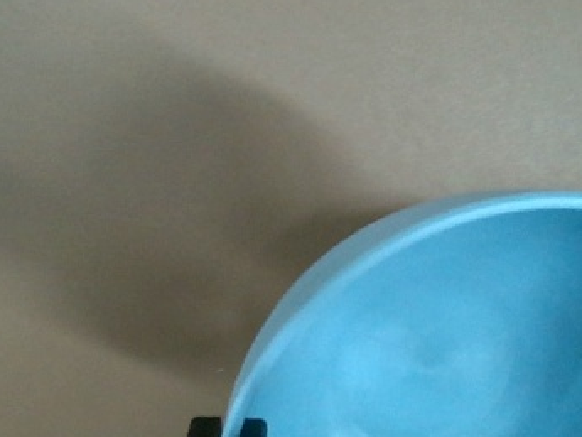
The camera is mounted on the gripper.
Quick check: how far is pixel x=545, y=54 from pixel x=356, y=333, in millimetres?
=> They're about 179 mm apart.
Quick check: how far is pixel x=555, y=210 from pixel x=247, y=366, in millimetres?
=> They're about 82 mm apart.
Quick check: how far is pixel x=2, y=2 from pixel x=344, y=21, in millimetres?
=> They're about 142 mm apart.
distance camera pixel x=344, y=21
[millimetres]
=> About 281 mm from the camera.
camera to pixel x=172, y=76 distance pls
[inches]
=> 11.0 in, roughly.
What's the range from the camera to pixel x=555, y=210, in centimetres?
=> The camera is 15.8 cm from pixel x=555, y=210.
